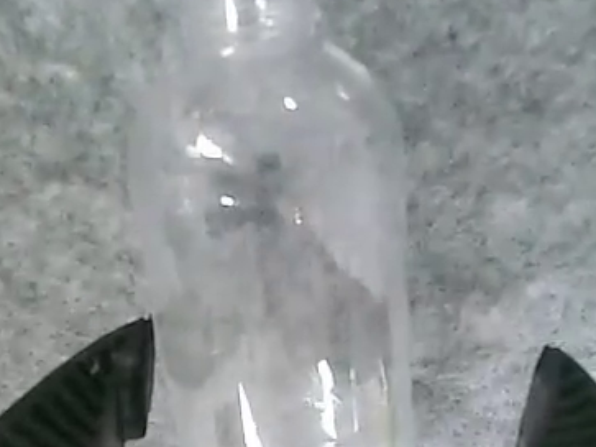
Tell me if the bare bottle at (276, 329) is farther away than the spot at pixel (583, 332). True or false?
false
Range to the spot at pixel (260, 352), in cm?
13.6 cm
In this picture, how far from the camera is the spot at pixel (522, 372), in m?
0.160 m
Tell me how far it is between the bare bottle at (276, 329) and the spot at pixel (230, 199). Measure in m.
0.026 m
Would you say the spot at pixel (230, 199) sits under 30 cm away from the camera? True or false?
true
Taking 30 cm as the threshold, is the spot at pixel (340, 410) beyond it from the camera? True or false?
false
